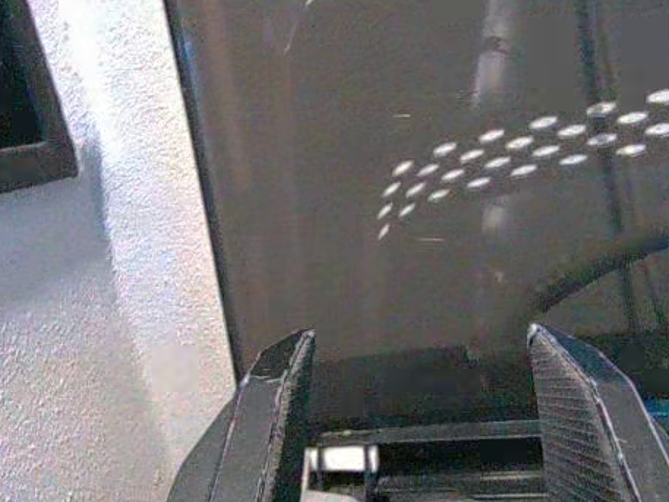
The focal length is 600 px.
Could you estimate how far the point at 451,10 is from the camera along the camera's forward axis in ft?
0.820

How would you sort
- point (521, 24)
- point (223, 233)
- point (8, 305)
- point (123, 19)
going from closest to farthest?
point (521, 24), point (223, 233), point (8, 305), point (123, 19)

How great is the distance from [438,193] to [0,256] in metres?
0.266

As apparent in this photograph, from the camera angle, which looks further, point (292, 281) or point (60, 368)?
point (60, 368)

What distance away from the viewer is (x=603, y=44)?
0.244 meters

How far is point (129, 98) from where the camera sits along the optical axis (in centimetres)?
44.9

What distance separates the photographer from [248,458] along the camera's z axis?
0.237 ft

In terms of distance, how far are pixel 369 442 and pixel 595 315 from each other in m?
0.128

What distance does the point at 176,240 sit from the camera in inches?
19.05

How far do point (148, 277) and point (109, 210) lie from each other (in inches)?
2.47

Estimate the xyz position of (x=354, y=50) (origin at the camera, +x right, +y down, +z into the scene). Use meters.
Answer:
(0.009, -0.087, 0.261)

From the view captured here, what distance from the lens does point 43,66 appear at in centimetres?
40.2

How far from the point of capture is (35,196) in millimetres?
395

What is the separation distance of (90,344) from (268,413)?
0.406 meters

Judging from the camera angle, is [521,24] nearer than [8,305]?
Yes

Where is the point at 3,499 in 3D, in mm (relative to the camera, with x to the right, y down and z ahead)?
(-195, 147, 344)

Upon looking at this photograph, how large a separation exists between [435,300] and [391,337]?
29 mm

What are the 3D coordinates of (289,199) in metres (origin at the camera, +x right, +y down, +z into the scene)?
(-0.022, -0.024, 0.284)

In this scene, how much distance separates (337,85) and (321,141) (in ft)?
0.084

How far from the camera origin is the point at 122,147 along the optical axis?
46.1cm

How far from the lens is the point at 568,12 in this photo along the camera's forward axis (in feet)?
0.797

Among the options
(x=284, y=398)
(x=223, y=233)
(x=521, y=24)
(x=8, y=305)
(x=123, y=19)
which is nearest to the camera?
(x=284, y=398)
